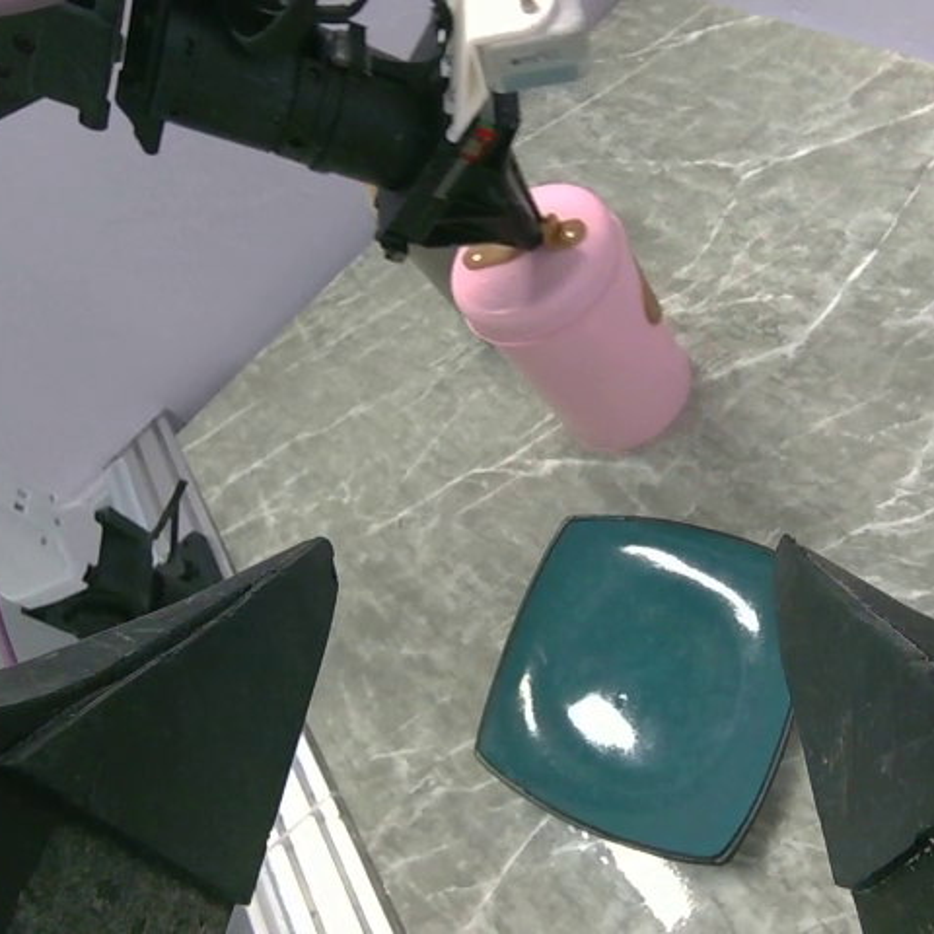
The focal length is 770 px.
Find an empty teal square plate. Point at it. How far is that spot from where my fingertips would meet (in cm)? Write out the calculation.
Where the fingertips would meet: pixel (549, 558), depth ≈ 14.9 cm
Empty teal square plate: pixel (641, 682), depth ≈ 45.5 cm
Ahead = object depth - fingertip depth = 45.5 - 14.9 = 30.6 cm
Right of the fingertips ≈ 4.4 cm
Down from the fingertips ≈ 11.2 cm
Distance = √(ahead² + right² + down²) = √(30.6² + 4.4² + 11.2²) = 32.9 cm
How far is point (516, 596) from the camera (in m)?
0.538
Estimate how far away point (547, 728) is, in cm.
46.4
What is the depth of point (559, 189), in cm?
46.3
